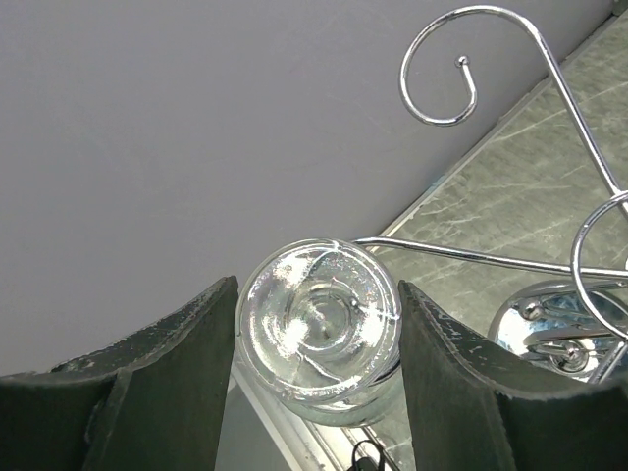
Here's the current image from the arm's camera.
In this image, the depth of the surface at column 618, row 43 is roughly 19.4 inches.
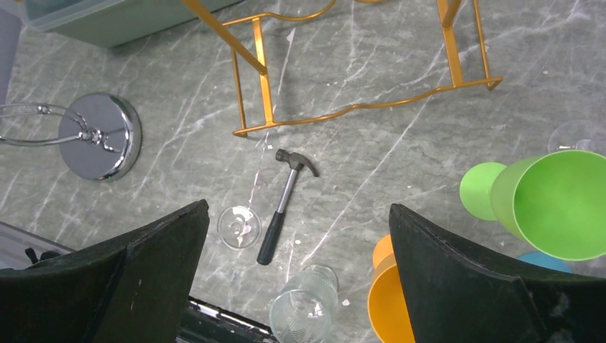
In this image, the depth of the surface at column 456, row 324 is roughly 3.2 inches.
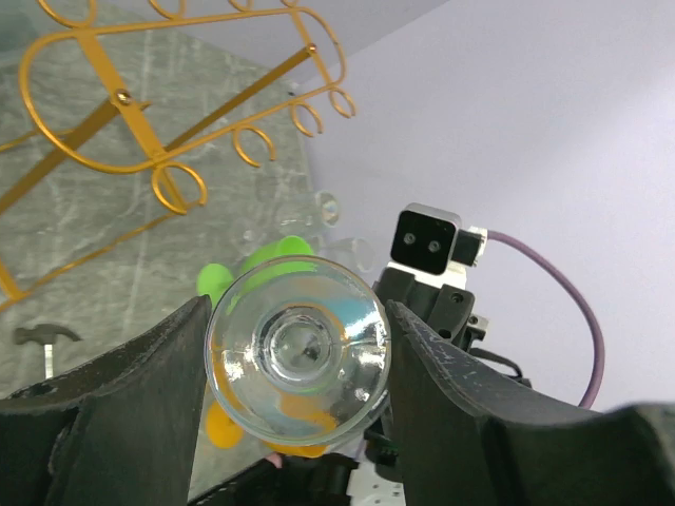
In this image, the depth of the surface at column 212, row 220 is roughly 28.3 inches.
